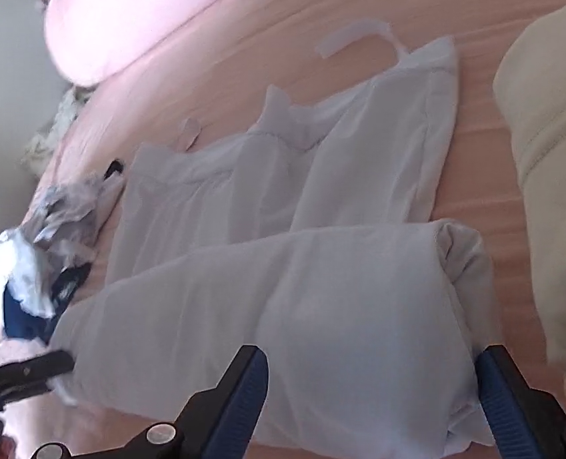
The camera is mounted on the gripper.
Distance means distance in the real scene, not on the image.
What's the length of the vector from the point at 422,192 to the point at 97,58? Tell me briefly.
Answer: Roughly 1141 millimetres.
Please tell me the depth of the point at 422,192 as seen from the camera. Tell me briefly.
Answer: Roughly 201 millimetres.
Check the photo: how much farther is the point at 91,112 than the point at 506,36? Tell me briefly.
Answer: That's about 865 millimetres.
In this photo, does the point at 466,290 lie less than 82 millimetres from the point the shot was taken from?
Answer: no
Work out how far the point at 97,58 is from the camera's viewpoint. Tell me briefly.
Answer: The depth is 1034 millimetres.
Where along the depth axis is the point at 389,424, counting from the camera? Tell me briefly.
Answer: I'd estimate 117 millimetres.
